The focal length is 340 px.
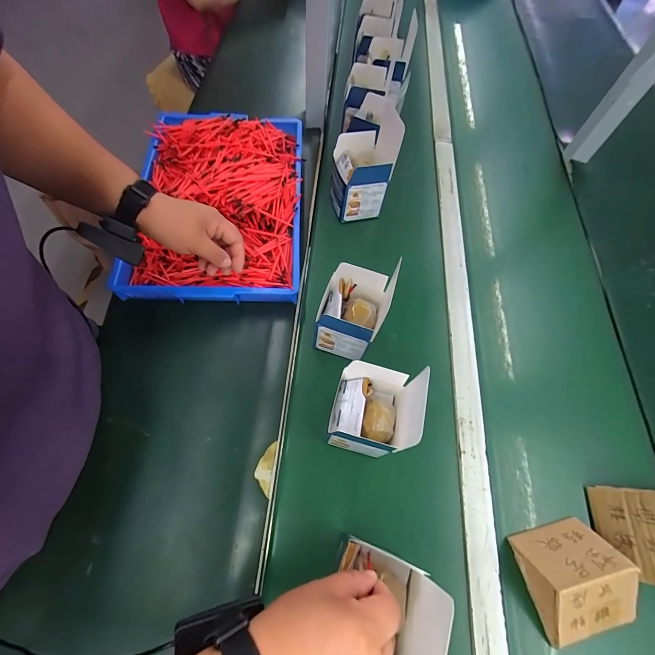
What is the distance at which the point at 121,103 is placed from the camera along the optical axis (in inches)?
54.48

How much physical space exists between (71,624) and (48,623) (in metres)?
0.023

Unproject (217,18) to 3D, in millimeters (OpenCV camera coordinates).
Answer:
(-278, -785, 860)

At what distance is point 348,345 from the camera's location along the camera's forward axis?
0.492m

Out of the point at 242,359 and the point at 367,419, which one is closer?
the point at 367,419

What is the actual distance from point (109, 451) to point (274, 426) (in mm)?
237

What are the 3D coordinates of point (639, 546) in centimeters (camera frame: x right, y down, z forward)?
(37.8, 26.5, 41.0)

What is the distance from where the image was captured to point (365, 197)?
616 mm

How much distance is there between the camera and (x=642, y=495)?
1.391 ft

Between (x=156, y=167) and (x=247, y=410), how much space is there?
1.507 feet

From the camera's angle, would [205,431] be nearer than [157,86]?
Yes

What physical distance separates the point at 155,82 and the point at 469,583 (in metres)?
1.712

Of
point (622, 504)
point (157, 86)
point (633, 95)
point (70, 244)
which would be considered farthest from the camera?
point (157, 86)

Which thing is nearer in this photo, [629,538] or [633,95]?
[629,538]

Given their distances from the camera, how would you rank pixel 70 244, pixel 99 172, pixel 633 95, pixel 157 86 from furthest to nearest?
1. pixel 157 86
2. pixel 633 95
3. pixel 70 244
4. pixel 99 172

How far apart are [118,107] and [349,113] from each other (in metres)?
1.257

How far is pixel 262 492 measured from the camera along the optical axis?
1.471ft

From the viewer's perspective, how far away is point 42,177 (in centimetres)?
38.8

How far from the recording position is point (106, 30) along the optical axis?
4.267ft

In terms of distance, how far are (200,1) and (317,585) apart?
1189 mm

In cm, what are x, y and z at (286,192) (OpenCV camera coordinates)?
(-6.9, -22.7, 57.1)

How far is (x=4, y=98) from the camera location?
344 millimetres

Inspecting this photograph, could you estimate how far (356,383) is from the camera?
0.451 m
